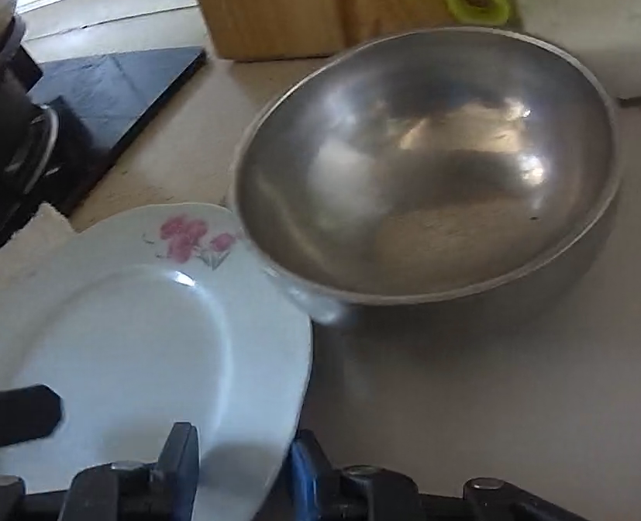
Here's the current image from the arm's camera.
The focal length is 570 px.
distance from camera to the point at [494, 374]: 0.17m
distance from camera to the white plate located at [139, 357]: 0.18m
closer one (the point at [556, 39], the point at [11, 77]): the point at [556, 39]
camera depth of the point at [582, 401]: 0.15m
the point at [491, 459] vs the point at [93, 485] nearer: the point at [93, 485]
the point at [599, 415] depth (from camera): 0.15m
